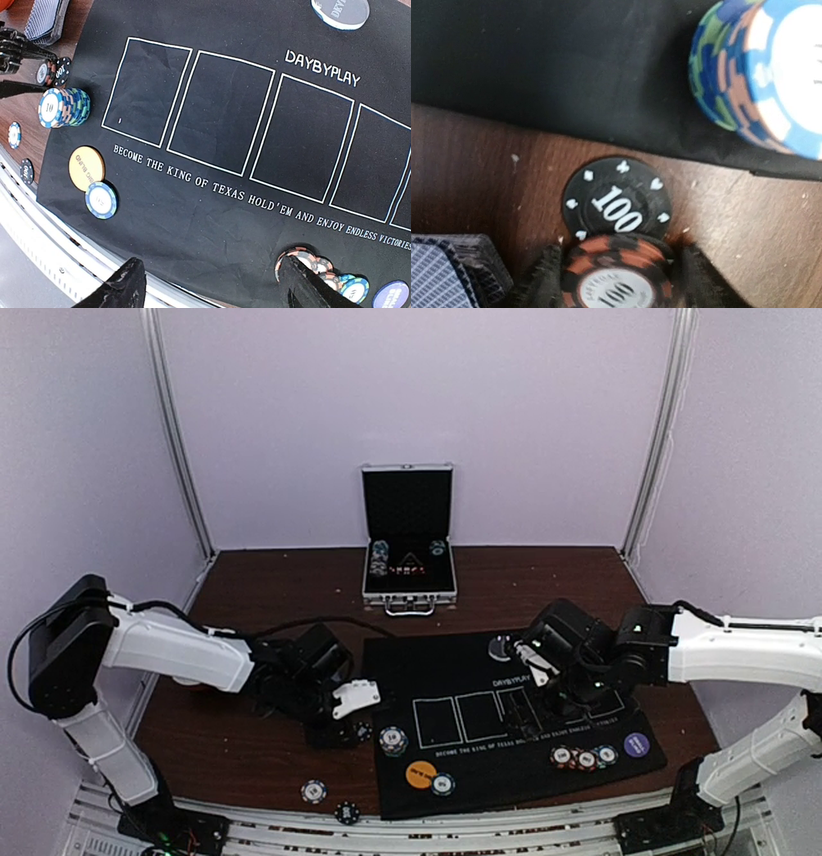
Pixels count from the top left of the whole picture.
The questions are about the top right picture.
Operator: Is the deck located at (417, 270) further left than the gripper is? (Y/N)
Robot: Y
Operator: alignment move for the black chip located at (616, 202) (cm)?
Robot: left by 0.2, up by 2.2
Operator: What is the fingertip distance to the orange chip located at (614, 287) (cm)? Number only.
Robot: 1.5
